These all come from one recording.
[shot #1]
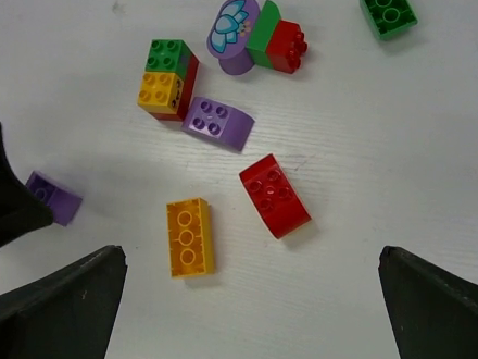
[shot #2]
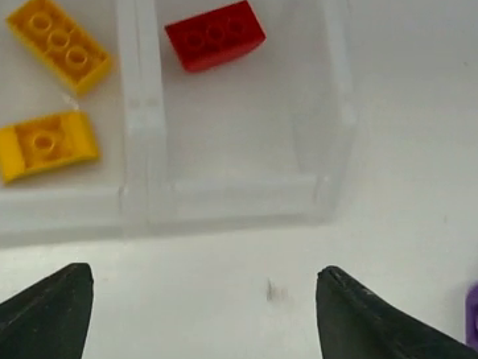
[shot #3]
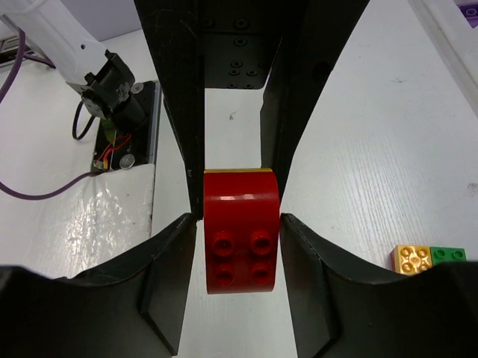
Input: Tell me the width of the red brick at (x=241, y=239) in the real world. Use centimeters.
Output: Around 3.1 cm, I'd say.
